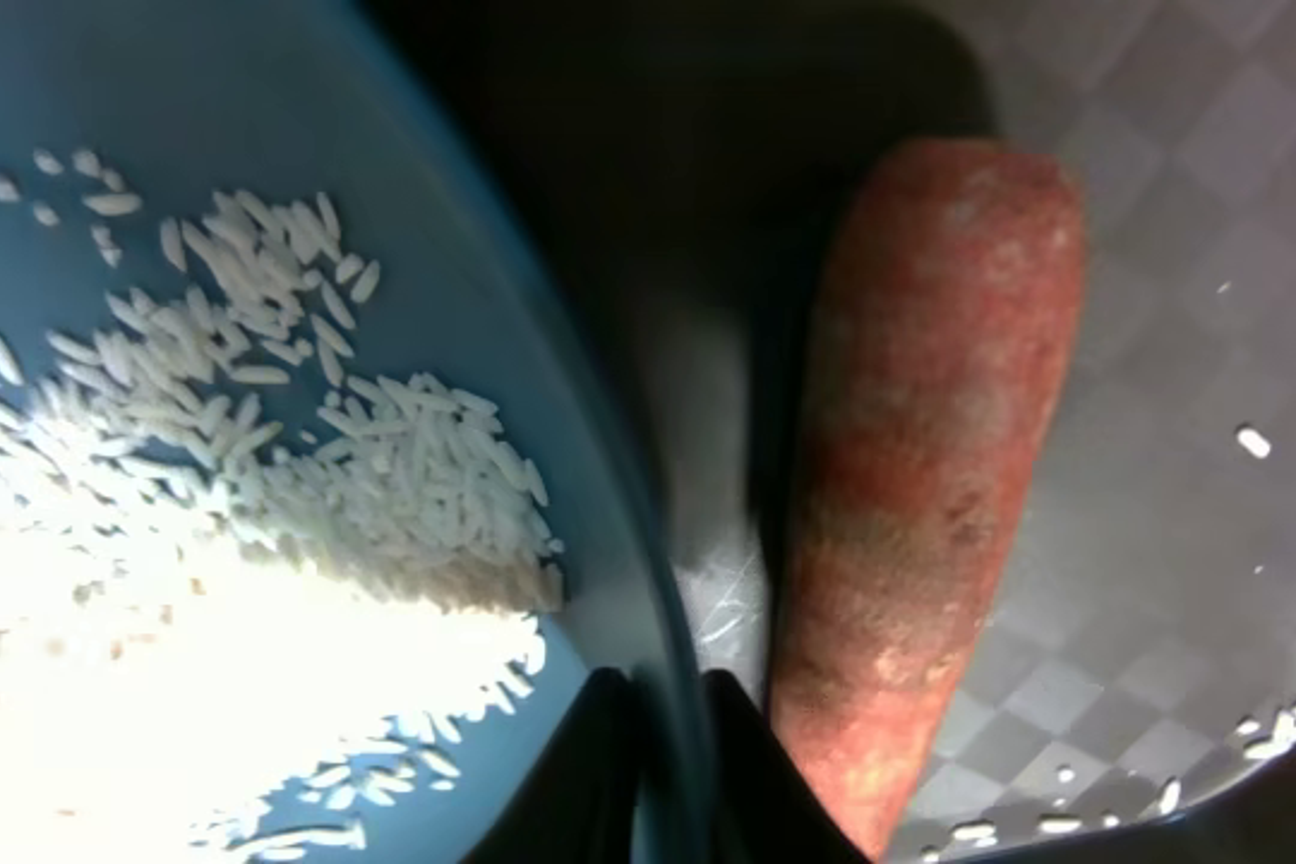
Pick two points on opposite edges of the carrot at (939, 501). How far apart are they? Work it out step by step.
Real size ≈ 2.3 cm
Edge pixels: (799, 458), (1015, 525)
Size in the image = √((1015 − 799)² + (525 − 458)²) = 226 px
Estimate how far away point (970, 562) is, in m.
0.08
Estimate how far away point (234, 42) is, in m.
0.08
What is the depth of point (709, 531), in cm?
10.7
